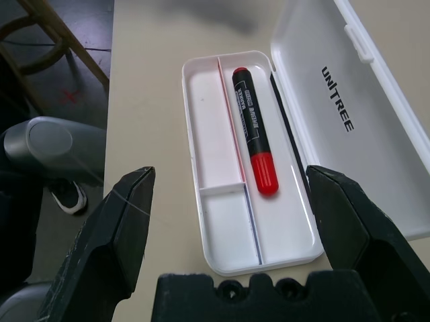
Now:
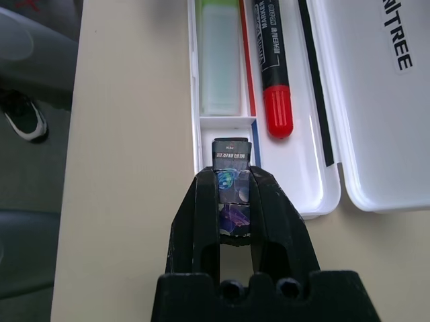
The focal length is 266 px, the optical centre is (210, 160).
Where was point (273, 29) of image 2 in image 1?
[250, 109]
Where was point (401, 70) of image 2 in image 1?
[348, 132]
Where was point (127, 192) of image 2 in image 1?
[150, 258]
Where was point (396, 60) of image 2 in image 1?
[343, 124]
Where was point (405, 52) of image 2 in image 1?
[347, 118]
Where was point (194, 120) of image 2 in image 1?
[196, 192]
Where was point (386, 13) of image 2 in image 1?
[329, 89]
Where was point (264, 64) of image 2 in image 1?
[247, 137]
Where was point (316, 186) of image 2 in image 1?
[307, 233]
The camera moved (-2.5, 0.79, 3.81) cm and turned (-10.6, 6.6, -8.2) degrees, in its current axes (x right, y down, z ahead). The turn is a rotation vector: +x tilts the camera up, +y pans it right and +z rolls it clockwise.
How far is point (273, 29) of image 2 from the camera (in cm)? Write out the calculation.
Match in image 1: (250, 109)
Lens distortion: small
Corrected for the turn = (250, 109) rotated by (10.6, -6.6, 8.2) degrees = (231, 61)
Shift in x = 231 - 273 = -42 px
Pixels from centre = 231 - 210 = 21 px
Depth = (focal length · move right - pixels from centre · move ahead) / shift = (266 · (-2.5) - 21 · 3.81) / (-42) = (-665 - 80.01) / (-42) = -745.01 / (-42) = 17.7 cm
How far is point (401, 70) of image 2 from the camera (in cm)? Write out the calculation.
Match in image 1: (348, 132)
Lens distortion: small
Corrected for the turn = (348, 132) rotated by (10.6, -6.6, 8.2) degrees = (321, 101)
Shift in x = 321 - 401 = -80 px
Pixels from centre = 321 - 210 = 111 px
Depth = (focal length · move right - pixels from centre · move ahead) / shift = (266 · (-2.5) - 111 · 3.81) / (-80) = (-665 - 422.91) / (-80) = -1087.91 / (-80) = 13.6 cm
